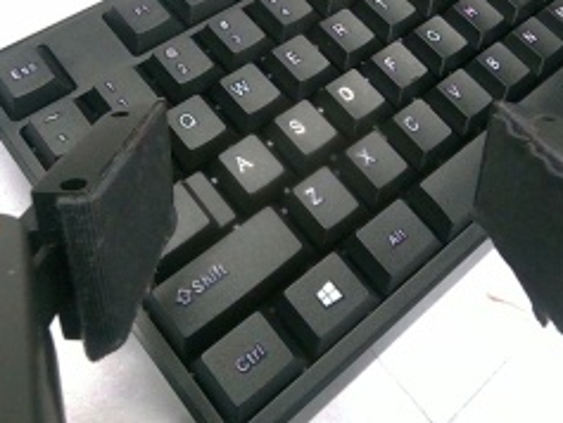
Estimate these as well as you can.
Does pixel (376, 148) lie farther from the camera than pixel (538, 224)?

Yes

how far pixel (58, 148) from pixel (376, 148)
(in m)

0.084 m

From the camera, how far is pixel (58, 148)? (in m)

0.132 m

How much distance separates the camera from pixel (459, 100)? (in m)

0.150 m

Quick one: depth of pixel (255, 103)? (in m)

0.142 m

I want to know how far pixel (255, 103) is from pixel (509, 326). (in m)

0.095 m

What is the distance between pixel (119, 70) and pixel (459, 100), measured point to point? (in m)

0.098 m

